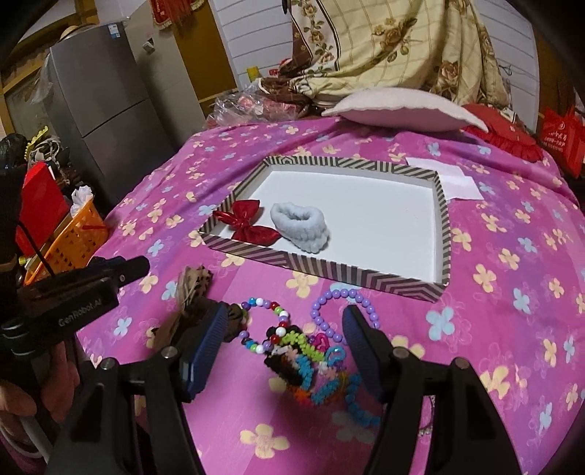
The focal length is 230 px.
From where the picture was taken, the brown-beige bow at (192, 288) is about 256 mm away.
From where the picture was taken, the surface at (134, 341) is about 252 mm away.
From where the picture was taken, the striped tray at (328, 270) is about 239 mm away.
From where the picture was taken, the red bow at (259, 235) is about 308 mm away.
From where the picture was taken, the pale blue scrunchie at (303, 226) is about 256 mm away.
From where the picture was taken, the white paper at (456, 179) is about 306 mm away.
